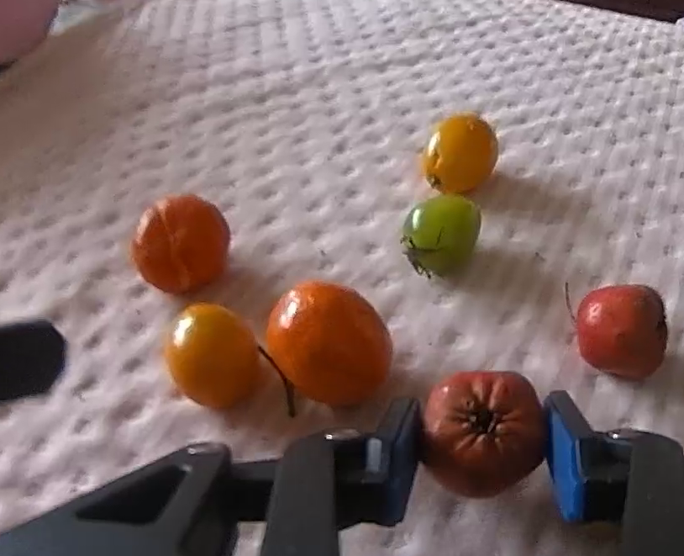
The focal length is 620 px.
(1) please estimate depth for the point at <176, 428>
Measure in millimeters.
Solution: 200 mm
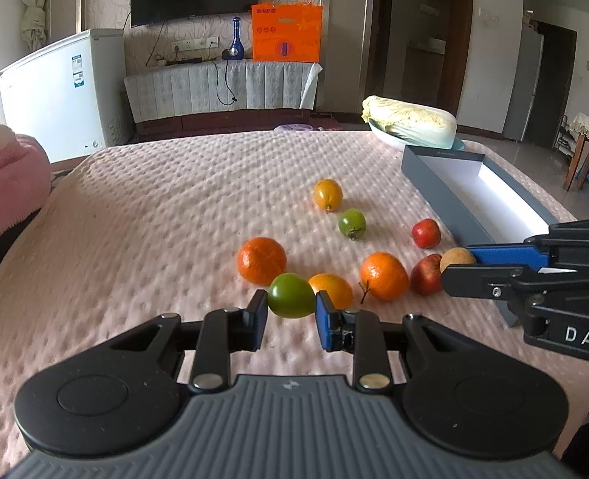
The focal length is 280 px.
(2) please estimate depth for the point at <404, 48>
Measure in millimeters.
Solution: 2759 mm
